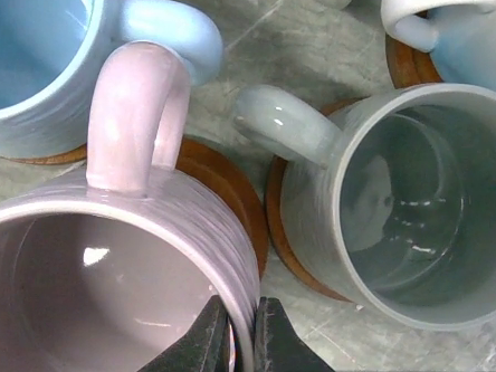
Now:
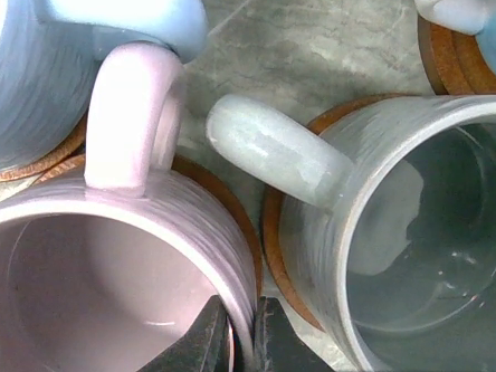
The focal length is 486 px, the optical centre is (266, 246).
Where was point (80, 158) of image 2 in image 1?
hidden
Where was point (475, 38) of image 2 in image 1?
[429, 55]
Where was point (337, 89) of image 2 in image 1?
[324, 95]
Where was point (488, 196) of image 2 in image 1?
[445, 179]
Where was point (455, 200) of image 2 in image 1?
[419, 183]
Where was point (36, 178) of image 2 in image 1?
[79, 164]
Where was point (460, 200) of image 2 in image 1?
[424, 183]
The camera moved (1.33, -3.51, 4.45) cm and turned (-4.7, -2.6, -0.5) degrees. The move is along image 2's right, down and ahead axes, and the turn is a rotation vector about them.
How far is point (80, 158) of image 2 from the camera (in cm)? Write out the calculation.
Match in image 1: hidden, so can't triangulate
Depth by eye: about 19.2 cm
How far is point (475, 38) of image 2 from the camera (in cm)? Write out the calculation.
Match in image 1: (429, 55)
Lens distortion: small
Corrected for the turn = (429, 55) rotated by (4.7, 2.6, 0.5) degrees = (462, 5)
Disparity in y = 5 - 38 = -33 px
Pixels from centre = 5 - 246 = -241 px
Depth = (focal length * move down - pixels from centre * move ahead) / disparity = (486 * (-3.51) - (-241) * 4.45) / (-33) = (-1705.86 - (-1072.45)) / (-33) = -633.41 / (-33) = 19.2 cm
